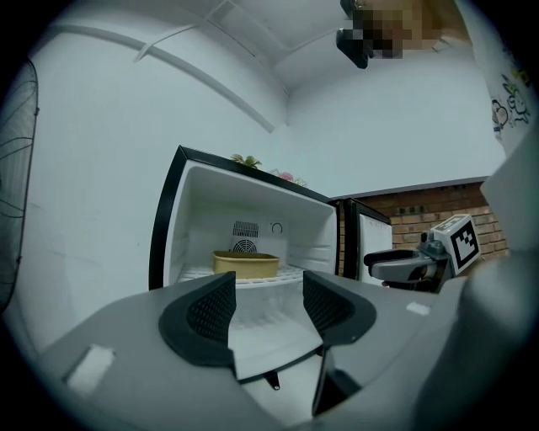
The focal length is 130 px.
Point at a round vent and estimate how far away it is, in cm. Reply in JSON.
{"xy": [245, 247], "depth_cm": 39.3}
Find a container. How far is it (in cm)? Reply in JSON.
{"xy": [245, 263], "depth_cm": 26.2}
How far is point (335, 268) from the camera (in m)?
0.312
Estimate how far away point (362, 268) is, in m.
0.285
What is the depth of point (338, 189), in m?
0.784
